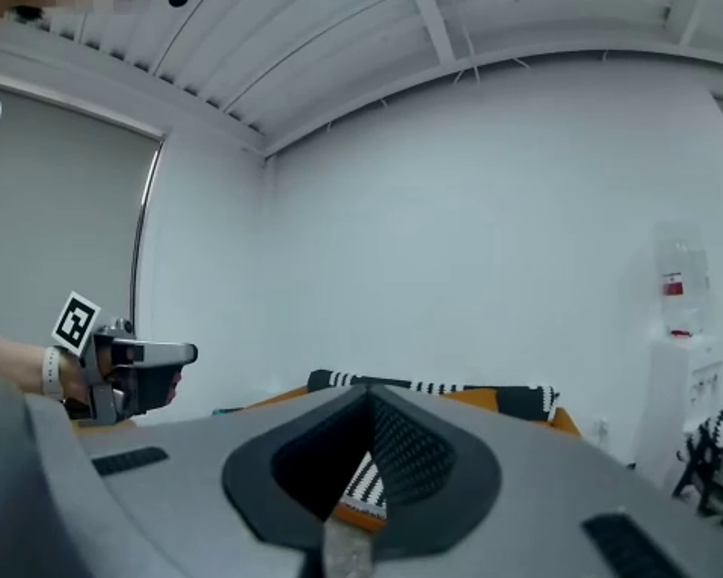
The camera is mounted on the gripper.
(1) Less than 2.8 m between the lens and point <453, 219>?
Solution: Yes
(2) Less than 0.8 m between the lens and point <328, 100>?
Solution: No
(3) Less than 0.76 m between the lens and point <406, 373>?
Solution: No
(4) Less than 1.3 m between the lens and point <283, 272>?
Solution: No
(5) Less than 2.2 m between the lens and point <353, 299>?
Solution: Yes
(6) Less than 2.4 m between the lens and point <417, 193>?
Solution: Yes
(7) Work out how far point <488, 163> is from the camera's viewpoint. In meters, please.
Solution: ~1.16 m
